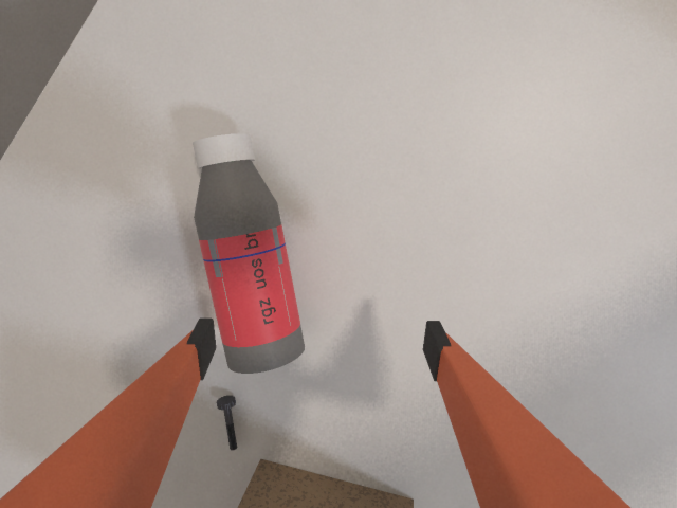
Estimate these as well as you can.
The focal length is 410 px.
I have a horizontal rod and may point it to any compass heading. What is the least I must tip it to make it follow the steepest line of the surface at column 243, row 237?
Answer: 25 degrees
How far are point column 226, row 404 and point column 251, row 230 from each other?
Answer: 0.125 m
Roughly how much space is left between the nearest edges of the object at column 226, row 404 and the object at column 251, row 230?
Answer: 0.039 m
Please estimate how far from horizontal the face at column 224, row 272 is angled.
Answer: 10 degrees
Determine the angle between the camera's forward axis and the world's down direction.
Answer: 14 degrees
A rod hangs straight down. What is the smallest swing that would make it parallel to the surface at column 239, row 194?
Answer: 52 degrees
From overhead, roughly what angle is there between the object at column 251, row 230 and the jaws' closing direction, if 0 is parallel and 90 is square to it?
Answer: 79 degrees
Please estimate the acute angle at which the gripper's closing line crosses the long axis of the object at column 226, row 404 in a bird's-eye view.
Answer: 83 degrees
